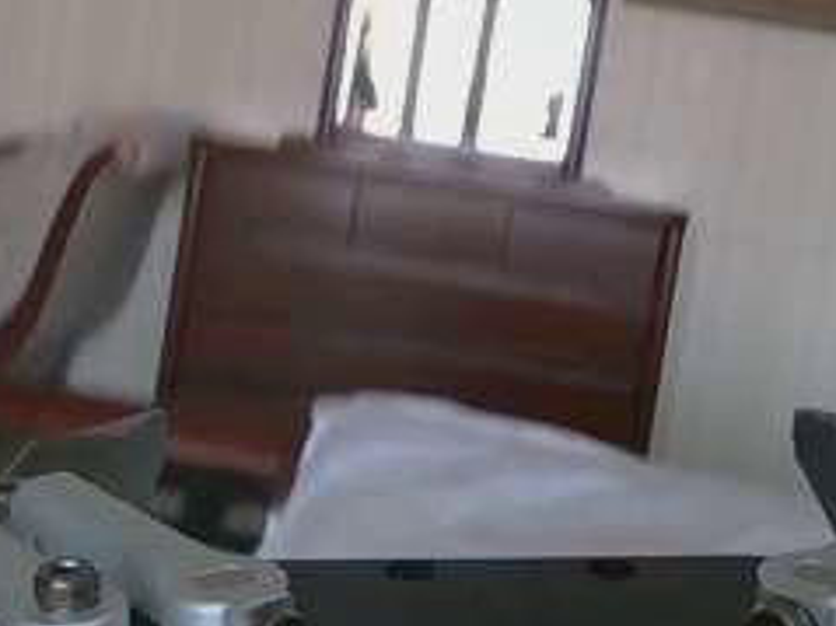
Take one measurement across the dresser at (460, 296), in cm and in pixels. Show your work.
Actual span ≈ 111.9 cm
Opposite edges: (177, 265), (667, 320)
Span in pixels = √((667 − 177)² + (320 − 265)²) = 493 px
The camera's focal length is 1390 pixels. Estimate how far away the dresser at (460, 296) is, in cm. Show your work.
Depth = focal length × actual span / span in pixels = 1390 × 111.9 / 493 = 315.5 cm
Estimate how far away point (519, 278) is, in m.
3.125
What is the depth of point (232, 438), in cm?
169.8
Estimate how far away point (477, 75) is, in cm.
356.7
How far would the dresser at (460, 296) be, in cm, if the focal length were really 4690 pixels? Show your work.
Depth = focal length × actual span / span in pixels = 4690 × 111.9 / 493 = 1064.5 cm
